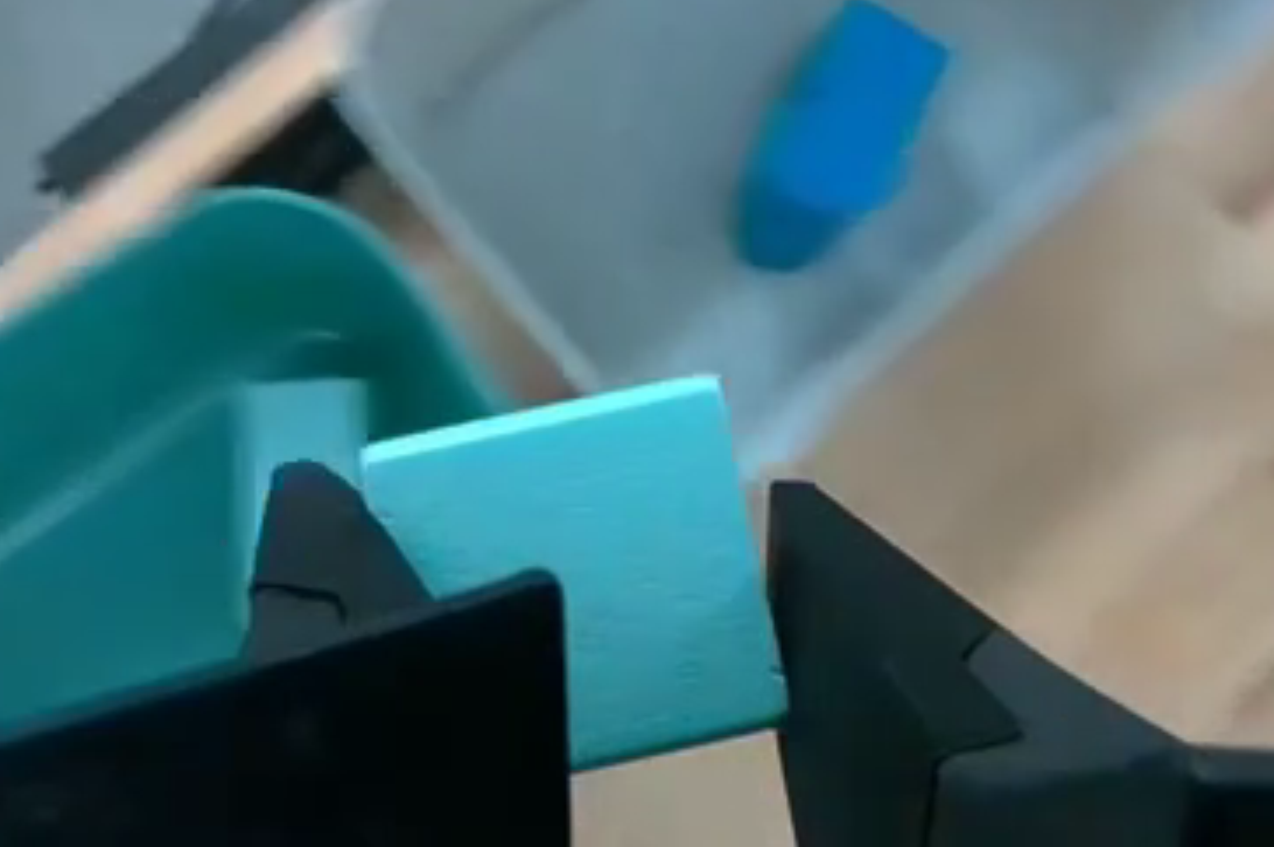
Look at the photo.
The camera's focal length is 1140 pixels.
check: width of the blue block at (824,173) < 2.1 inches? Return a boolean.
True

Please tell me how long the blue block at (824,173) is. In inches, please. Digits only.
2.8

